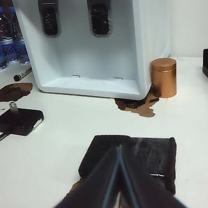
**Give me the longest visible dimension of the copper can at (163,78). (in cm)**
7.6 centimetres

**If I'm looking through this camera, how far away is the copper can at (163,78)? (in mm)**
457 millimetres

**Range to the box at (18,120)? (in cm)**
42.4 centimetres

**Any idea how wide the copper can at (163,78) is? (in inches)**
1.8 inches

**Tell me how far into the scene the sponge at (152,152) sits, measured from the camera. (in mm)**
287 millimetres

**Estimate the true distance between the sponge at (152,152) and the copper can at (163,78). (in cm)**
19.8 centimetres

